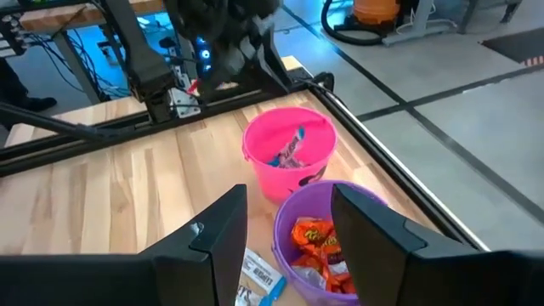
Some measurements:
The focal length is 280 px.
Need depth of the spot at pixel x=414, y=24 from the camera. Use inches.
109.5
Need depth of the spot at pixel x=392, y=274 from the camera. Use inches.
2.6
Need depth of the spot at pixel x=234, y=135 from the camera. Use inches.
24.0
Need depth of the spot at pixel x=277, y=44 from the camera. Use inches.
112.2
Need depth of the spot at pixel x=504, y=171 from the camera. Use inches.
60.8
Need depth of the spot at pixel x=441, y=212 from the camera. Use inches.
17.2
